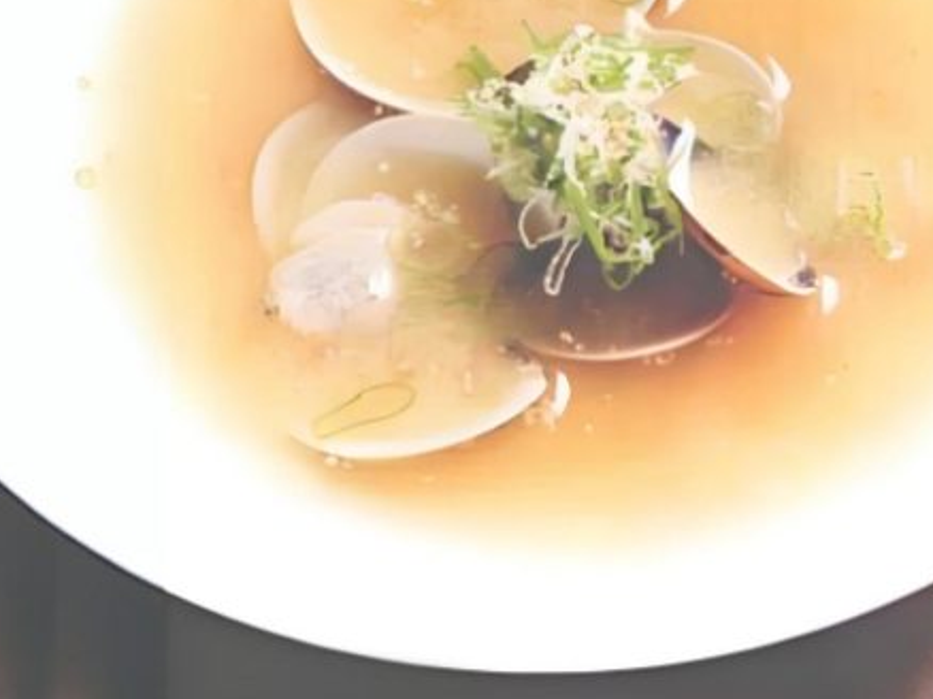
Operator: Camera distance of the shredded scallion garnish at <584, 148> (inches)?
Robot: 14.9 in
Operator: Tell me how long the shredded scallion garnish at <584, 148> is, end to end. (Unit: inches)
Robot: 1.5 in
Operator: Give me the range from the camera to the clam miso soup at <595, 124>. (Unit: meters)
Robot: 0.378 m
